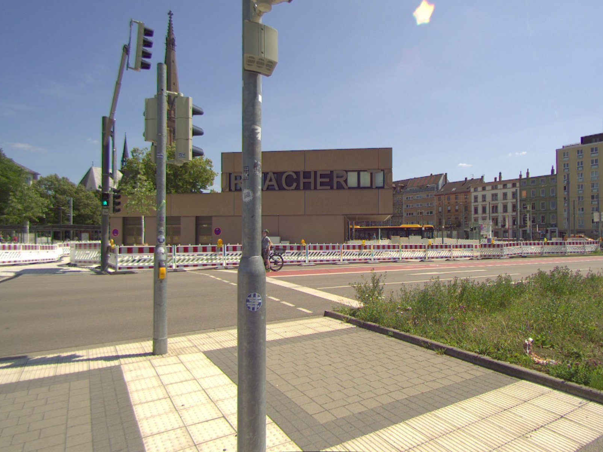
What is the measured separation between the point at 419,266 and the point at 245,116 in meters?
15.4

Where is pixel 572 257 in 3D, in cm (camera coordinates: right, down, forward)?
(1743, 194, 2280)

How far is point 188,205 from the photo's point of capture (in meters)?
29.0

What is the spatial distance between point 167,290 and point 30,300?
8.84ft

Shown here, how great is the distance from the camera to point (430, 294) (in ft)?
18.7

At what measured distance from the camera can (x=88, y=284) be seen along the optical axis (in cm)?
1017

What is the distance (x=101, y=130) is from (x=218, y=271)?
7.72 m

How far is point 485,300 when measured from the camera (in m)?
6.42

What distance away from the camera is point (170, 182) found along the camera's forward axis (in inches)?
2935

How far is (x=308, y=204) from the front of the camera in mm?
27509

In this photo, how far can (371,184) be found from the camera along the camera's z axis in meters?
26.8

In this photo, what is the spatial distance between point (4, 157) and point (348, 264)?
95.7m

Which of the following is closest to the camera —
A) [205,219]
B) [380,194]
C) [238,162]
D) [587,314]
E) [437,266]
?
[238,162]

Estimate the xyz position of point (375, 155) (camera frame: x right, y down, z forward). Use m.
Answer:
(5.38, -4.96, 26.76)

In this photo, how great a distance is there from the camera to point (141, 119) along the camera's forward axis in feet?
16.0

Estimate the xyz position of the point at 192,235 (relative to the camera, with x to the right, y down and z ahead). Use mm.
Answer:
(-8291, 693, 28986)

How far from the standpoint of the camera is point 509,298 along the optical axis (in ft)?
23.1

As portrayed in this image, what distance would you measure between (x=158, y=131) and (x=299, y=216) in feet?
75.2

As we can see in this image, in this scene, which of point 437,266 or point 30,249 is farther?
point 30,249

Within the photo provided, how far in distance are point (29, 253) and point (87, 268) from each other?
816 cm

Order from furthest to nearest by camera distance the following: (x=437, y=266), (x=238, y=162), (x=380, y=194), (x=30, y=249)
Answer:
(x=380, y=194) → (x=30, y=249) → (x=437, y=266) → (x=238, y=162)

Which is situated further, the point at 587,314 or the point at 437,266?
the point at 437,266

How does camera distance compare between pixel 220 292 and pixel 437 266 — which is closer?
pixel 220 292
